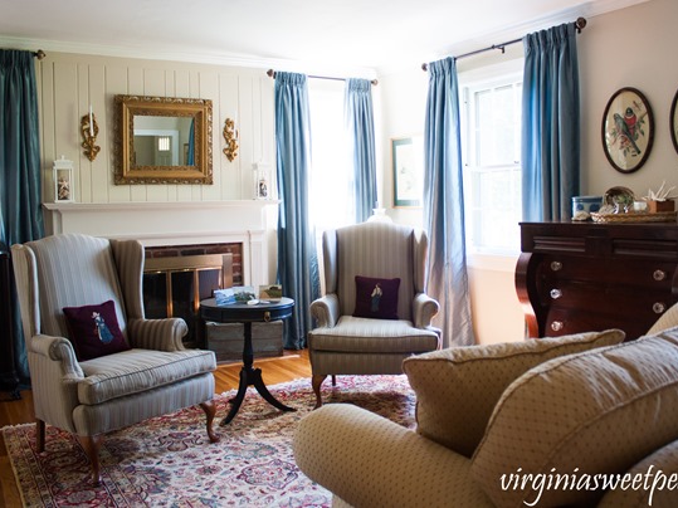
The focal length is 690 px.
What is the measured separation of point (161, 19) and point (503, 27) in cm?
234

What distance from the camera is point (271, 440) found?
365 cm

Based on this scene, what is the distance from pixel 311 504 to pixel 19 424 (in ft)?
6.94

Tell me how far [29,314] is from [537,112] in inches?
131

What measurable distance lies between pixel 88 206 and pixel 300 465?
3.85 metres

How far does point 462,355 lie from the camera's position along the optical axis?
57.7 inches

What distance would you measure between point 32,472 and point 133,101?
3005mm

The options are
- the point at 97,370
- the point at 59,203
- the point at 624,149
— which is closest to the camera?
the point at 97,370

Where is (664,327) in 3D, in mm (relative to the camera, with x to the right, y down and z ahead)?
(857, 194, 1781)

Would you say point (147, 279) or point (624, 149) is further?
point (147, 279)

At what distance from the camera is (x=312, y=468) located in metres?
1.74

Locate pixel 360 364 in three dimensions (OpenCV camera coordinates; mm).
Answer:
(125, 642, 4010)

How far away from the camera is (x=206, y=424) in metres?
3.73

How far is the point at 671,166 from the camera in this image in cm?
395

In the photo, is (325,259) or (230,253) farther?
(230,253)

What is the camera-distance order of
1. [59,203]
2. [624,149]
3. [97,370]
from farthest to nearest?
[59,203] → [624,149] → [97,370]

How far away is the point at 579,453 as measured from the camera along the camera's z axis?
3.69 feet

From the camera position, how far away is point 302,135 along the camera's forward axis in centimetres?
594

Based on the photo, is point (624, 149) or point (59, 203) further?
point (59, 203)

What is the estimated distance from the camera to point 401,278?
4.69 metres

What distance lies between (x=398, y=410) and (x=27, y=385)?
2664 mm

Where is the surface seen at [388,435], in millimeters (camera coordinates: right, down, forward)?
(116, 429, 1621)

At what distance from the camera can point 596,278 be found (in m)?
3.76
